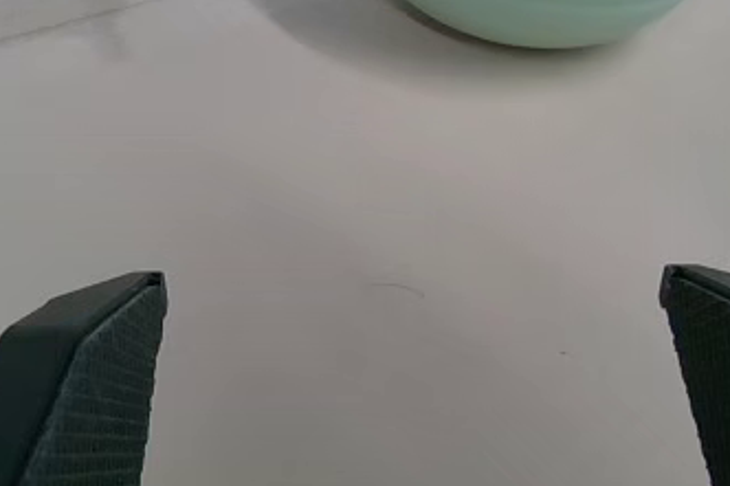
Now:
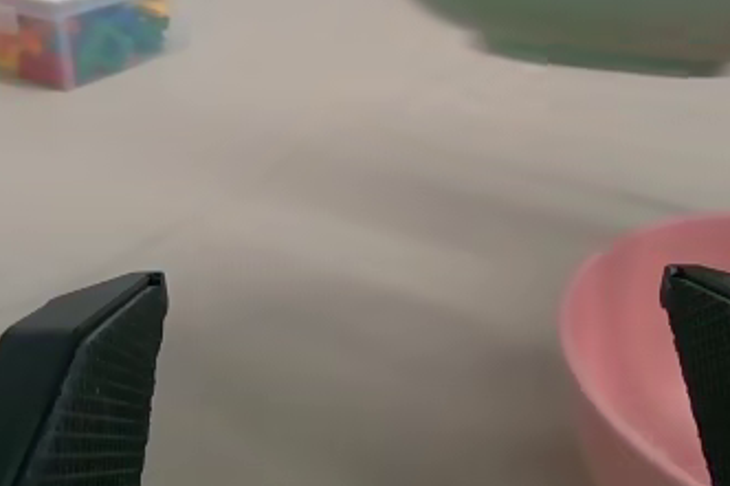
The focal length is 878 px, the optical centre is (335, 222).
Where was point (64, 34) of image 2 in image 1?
out of view
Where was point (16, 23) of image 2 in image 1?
out of view
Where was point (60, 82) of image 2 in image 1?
out of view
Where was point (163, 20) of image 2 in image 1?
out of view
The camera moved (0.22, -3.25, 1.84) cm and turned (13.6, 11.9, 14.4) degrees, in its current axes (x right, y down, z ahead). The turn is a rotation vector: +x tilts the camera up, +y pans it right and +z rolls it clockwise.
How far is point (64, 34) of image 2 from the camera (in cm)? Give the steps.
Match in image 1: out of view, so can't triangulate
Depth by eye ≈ 53.9 cm
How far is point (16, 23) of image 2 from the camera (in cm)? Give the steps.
Match in image 1: out of view, so can't triangulate
Depth by eye ≈ 55.3 cm
